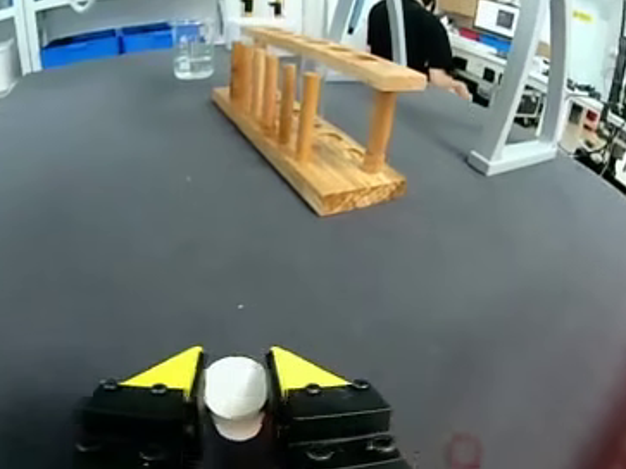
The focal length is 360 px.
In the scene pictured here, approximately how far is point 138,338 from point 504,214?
25.1 cm

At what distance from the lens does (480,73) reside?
2858mm

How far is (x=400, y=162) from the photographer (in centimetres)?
29.4

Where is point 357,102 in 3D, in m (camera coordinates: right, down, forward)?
(0.058, -0.156, 0.416)

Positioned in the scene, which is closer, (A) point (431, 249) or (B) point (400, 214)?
(A) point (431, 249)

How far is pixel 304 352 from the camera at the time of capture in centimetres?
14.2

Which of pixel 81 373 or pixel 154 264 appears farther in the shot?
pixel 154 264

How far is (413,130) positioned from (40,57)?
1804 mm

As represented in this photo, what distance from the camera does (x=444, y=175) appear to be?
0.286 metres

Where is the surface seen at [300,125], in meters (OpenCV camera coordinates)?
(-0.006, -0.070, 0.227)

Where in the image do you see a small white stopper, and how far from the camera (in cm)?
(237,395), 9.0 cm

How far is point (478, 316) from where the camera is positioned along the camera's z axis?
0.548 feet

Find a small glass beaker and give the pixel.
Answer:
(194,52)

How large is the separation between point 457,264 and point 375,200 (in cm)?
7.0

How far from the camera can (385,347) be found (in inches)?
5.84

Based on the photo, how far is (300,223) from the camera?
0.212 m

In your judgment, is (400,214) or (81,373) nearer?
(81,373)

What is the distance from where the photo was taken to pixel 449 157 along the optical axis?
1.039 ft

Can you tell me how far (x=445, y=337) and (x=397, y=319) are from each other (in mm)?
25
